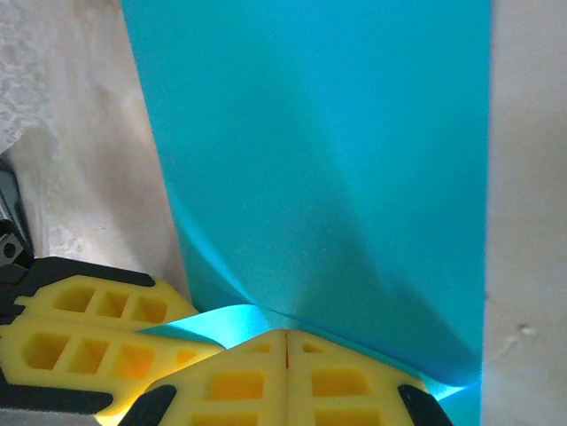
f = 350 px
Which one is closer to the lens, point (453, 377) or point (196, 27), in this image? Point (453, 377)
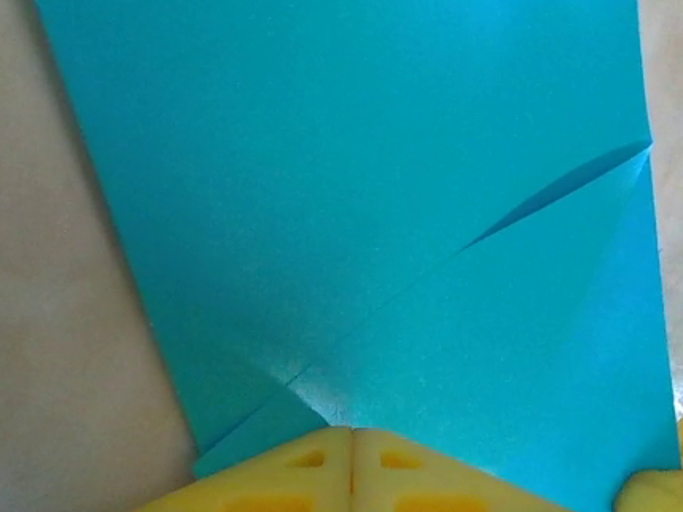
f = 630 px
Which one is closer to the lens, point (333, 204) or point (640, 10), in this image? Point (333, 204)
